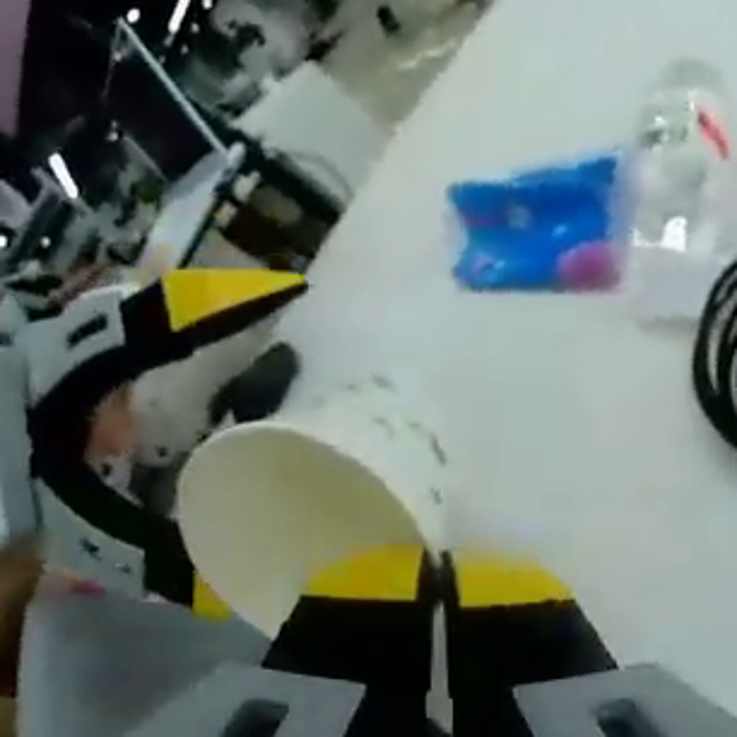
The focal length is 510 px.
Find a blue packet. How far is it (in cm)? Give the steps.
Position in the image: (540, 225)
Edges: (535, 169), (535, 290)
Span in the image = 290 − 169 = 121 px
Actual span ≈ 7.6 cm
Depth = focal length × actual span ÷ span in the image = 510 × 7.6 ÷ 121 = 32.0 cm
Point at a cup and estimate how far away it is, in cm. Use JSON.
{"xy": [304, 506], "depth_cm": 11.4}
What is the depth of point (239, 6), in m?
4.180
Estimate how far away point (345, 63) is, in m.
4.584
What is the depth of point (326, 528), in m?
0.114
